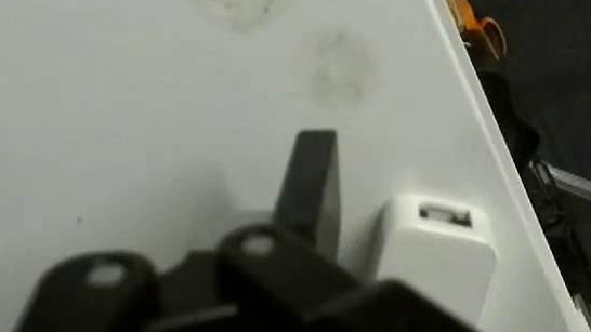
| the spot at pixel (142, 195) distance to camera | 19 cm. |
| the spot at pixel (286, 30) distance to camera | 17 cm. |
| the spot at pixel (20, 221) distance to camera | 20 cm. |
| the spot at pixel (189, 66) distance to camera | 18 cm. |
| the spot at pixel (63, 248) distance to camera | 20 cm. |
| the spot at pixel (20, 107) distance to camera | 19 cm. |
